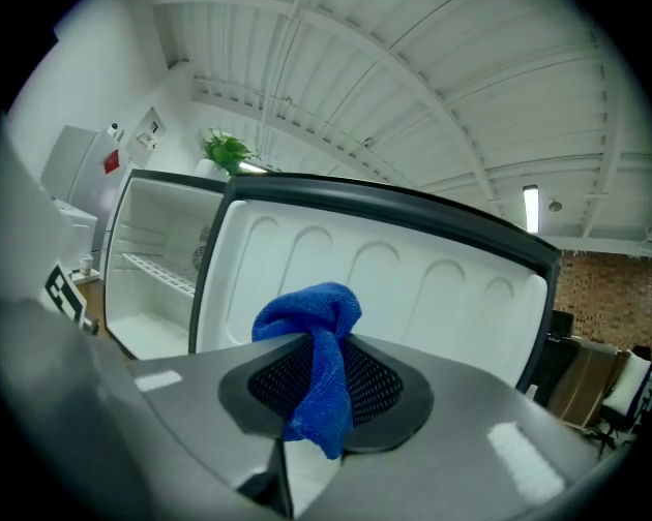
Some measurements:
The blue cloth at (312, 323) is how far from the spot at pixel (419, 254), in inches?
around 4.0 in
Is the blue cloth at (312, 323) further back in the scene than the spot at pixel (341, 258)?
no
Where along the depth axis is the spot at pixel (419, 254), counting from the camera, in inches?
around 4.7 in
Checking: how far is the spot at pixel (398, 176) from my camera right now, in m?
around 2.302 m
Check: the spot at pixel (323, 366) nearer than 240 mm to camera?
yes
